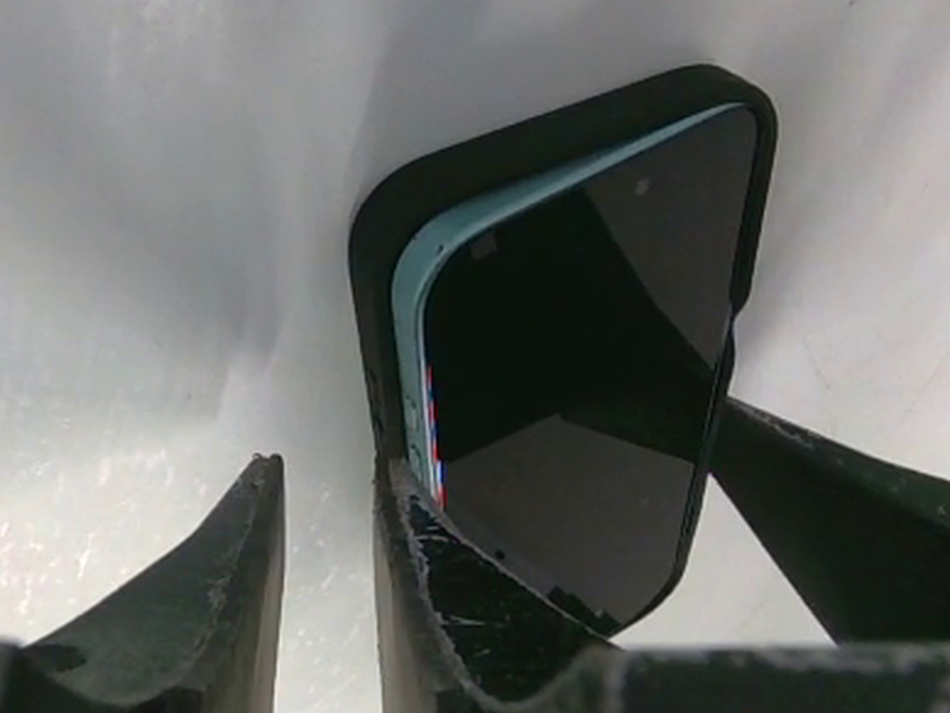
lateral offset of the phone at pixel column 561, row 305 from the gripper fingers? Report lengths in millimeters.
Approximately 37 millimeters right.
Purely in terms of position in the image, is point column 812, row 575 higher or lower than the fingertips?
Point column 812, row 575 is lower in the image.
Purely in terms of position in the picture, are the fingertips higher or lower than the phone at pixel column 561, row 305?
In the picture, the fingertips appear lower than the phone at pixel column 561, row 305.
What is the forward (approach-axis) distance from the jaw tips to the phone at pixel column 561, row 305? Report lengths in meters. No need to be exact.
0.02 meters ahead.
